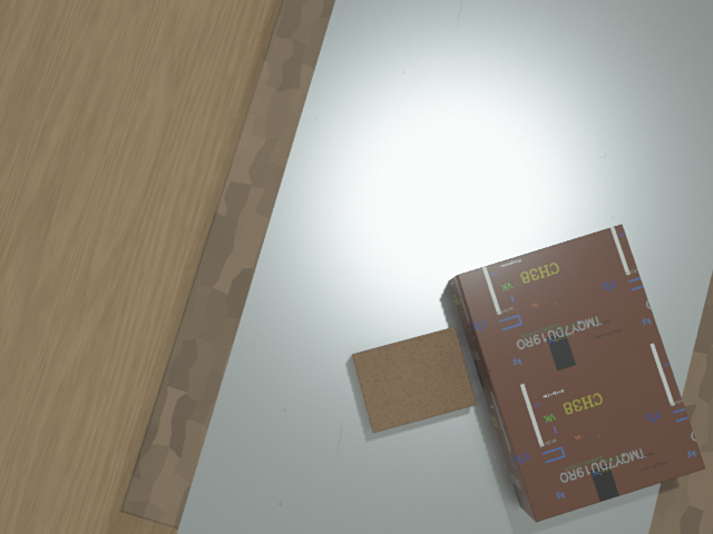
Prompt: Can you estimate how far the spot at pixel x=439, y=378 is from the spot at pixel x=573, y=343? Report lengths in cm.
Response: 9.6 cm

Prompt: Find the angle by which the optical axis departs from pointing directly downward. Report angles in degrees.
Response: 6 deg

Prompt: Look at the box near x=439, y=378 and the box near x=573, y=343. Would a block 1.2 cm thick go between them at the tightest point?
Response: no

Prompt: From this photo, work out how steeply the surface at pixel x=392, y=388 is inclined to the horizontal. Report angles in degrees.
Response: 0 deg

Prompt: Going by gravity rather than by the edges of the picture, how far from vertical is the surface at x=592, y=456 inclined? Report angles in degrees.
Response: 90 deg

